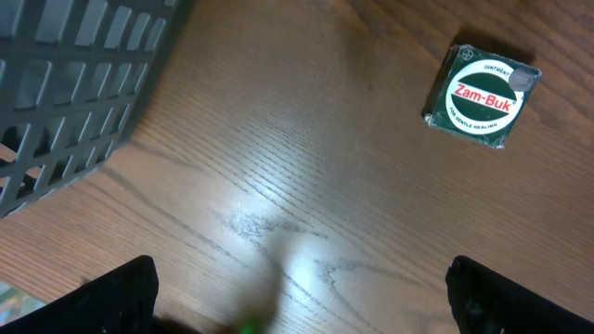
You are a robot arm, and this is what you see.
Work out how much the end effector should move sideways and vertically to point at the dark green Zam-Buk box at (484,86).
Jog 14.0 cm to the right and 2.8 cm up.
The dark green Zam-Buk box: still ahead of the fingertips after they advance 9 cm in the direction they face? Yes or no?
Yes
